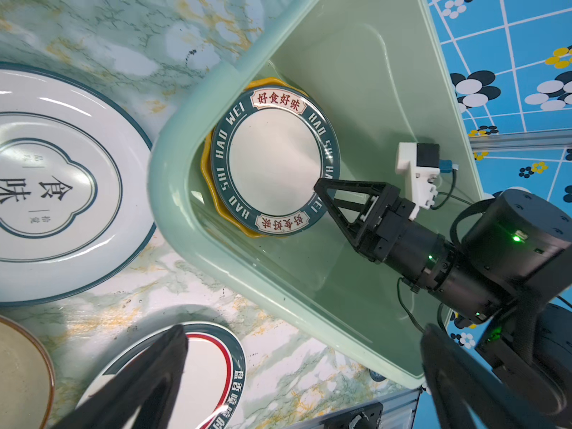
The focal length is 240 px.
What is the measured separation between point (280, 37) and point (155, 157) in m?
0.088

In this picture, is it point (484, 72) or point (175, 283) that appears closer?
point (175, 283)

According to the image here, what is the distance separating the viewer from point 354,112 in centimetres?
32.1

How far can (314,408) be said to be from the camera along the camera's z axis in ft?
1.562

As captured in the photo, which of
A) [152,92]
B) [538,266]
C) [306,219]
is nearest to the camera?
[538,266]

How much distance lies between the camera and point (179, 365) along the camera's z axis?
99 mm

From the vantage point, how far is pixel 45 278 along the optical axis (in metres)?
0.231

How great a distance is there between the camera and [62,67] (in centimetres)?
21.7

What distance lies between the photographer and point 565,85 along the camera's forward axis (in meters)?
0.474

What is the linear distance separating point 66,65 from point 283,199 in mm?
248

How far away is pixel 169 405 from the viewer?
92 millimetres

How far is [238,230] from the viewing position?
328mm

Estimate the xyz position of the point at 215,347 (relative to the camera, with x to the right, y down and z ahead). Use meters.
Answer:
(-0.093, 0.165, 0.335)

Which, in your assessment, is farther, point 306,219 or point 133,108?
point 306,219

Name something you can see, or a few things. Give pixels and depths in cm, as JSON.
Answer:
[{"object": "yellow scalloped plate", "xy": [221, 207], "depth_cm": 30.2}]

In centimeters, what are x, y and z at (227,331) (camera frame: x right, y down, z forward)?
(-7.5, 14.3, 32.9)

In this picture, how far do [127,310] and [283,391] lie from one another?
291 mm

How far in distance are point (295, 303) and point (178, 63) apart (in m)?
0.266
